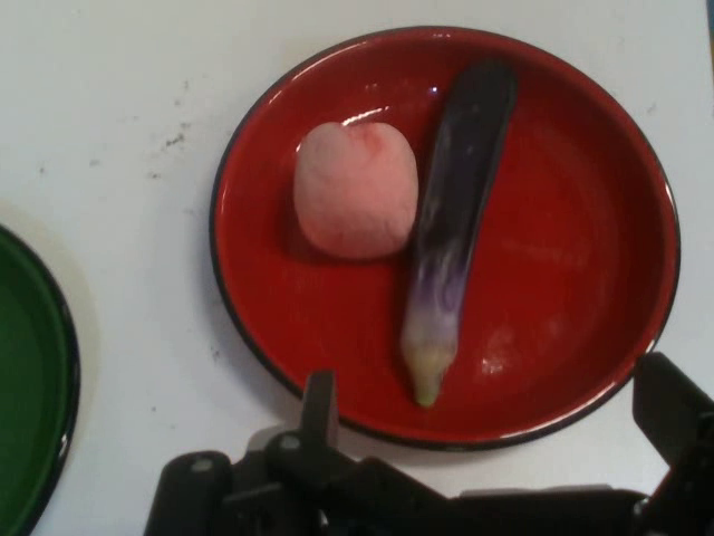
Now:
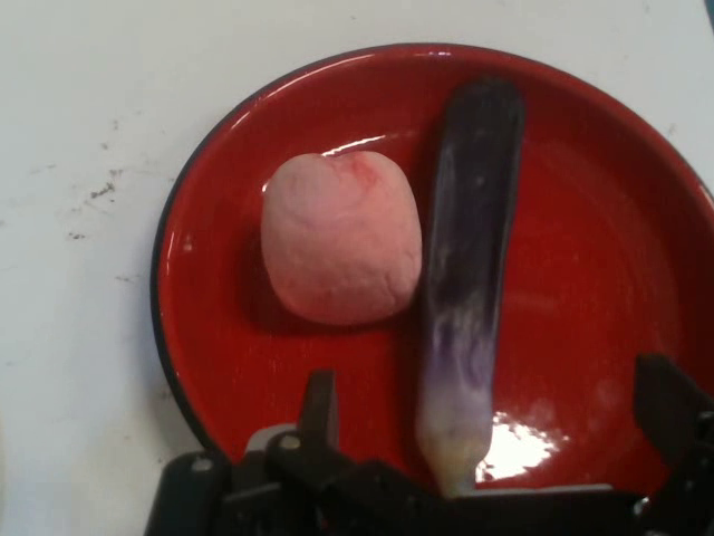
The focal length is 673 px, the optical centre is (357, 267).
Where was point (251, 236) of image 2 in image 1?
[288, 184]
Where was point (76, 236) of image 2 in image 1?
[154, 176]
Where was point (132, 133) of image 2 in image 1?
[198, 94]
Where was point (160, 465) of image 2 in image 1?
[211, 351]
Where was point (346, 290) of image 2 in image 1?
[354, 232]
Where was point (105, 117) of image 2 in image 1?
[178, 79]
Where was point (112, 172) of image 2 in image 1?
[182, 125]
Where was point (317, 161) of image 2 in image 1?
[337, 130]
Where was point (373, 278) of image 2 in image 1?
[375, 224]
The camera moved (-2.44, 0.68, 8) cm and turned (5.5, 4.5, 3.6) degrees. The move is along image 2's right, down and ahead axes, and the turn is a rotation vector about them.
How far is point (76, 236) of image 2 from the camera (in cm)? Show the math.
In image 1: (154, 176)
Lens distortion: small
Corrected for the turn = (154, 176) rotated by (-5.5, -4.5, -3.6) degrees = (93, 254)
Shift in y = 254 - 236 = 18 px
Pixels from centre = 254 - 267 = -13 px
Depth = (focal length * move down - pixels from centre * move ahead) / shift = (673 * 0.68 - (-13) * 8) / 18 = (457.64 - (-104)) / 18 = 561.64 / 18 = 31.2 cm
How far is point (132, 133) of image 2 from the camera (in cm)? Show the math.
In image 1: (198, 94)
Lens distortion: small
Corrected for the turn = (198, 94) rotated by (-5.5, -4.5, -3.6) degrees = (136, 170)
Shift in y = 170 - 133 = 37 px
Pixels from centre = 170 - 267 = -97 px
Depth = (focal length * move down - pixels from centre * move ahead) / shift = (673 * 0.68 - (-97) * 8) / 37 = (457.64 - (-776)) / 37 = 1233.64 / 37 = 33.3 cm
